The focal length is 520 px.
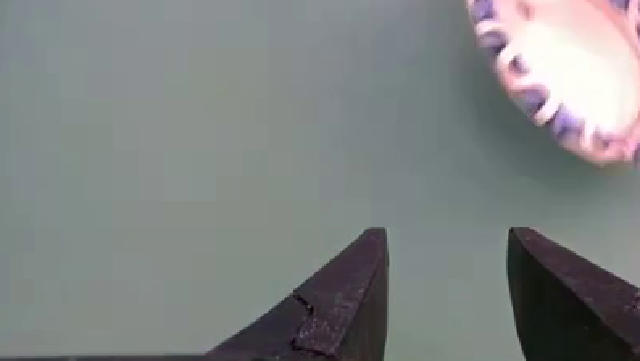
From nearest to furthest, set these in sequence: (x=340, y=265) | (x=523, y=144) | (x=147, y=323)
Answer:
(x=340, y=265) < (x=147, y=323) < (x=523, y=144)

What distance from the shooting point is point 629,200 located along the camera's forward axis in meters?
0.336

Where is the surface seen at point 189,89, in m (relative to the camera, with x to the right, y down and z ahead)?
(-0.076, -0.054, 0.322)

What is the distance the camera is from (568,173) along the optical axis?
0.340m

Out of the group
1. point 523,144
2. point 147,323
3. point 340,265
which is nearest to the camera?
point 340,265

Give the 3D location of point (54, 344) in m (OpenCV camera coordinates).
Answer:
(-0.112, 0.070, 0.245)

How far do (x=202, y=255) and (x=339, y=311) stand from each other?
213 millimetres

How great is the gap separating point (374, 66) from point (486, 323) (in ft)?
0.602

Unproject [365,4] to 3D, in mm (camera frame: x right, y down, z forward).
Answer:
(35, -133, 387)

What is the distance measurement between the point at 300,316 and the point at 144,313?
207mm

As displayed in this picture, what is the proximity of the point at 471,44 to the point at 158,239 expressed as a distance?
261 mm

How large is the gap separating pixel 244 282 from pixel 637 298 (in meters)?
0.220

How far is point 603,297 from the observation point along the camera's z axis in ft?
0.225

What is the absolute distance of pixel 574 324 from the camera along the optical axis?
70 millimetres

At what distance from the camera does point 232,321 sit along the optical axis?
260 millimetres

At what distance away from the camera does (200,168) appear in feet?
0.977

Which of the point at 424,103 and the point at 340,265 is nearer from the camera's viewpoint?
the point at 340,265

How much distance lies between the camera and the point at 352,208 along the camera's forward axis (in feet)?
0.986

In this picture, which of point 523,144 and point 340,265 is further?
point 523,144

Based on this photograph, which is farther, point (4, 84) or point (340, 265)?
point (4, 84)

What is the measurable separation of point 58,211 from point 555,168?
0.968 feet

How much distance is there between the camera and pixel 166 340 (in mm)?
251

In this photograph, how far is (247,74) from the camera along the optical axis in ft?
1.100
